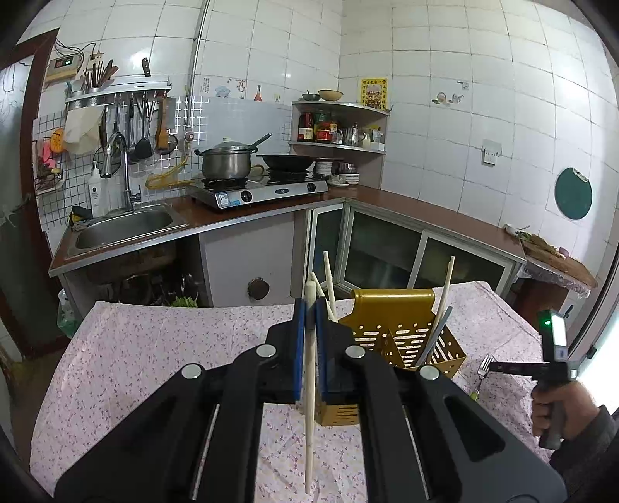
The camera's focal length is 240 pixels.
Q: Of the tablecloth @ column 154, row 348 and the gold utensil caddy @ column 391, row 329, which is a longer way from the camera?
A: tablecloth
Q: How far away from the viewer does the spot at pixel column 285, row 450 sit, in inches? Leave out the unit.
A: 8.2
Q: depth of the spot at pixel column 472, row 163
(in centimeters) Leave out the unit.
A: 131.4
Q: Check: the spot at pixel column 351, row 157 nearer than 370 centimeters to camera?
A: Yes
